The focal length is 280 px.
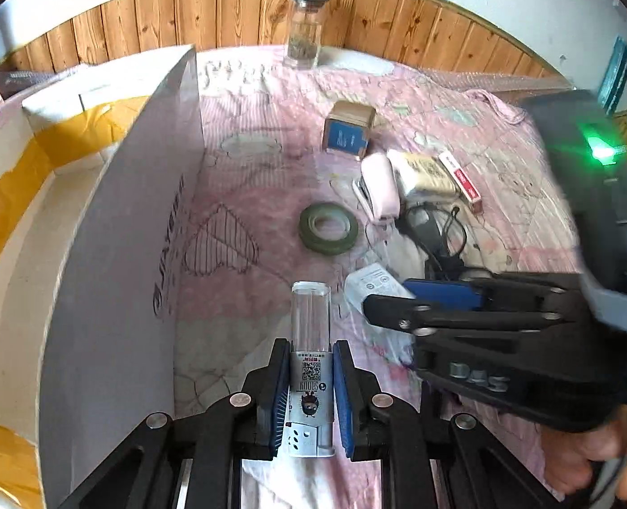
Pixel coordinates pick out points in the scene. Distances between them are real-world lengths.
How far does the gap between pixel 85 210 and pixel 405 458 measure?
11.6 cm

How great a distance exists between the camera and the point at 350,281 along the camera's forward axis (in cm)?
18.9

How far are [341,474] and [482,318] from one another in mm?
124

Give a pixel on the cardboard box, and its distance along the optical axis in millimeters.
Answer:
(131, 250), 102 millimeters

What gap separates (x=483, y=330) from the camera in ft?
0.30

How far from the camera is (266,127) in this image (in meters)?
0.30

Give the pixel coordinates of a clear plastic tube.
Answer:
(309, 331)

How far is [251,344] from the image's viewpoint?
16.8 centimetres

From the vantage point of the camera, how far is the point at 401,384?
0.17 metres

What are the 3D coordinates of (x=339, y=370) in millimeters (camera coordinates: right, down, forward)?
(10, 44, 98)

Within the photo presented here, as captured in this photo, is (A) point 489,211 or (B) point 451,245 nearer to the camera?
(B) point 451,245

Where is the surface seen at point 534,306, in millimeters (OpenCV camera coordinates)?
(120, 25, 113)

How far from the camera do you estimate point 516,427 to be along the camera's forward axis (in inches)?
5.82

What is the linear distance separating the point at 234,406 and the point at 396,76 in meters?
0.64

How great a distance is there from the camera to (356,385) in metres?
0.09

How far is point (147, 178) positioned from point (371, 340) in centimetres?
17.1

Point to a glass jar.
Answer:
(304, 31)

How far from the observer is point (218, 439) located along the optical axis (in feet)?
0.18

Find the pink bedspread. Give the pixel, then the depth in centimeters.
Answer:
(265, 121), 30.9 centimeters

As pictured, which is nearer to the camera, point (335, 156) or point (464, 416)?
point (464, 416)
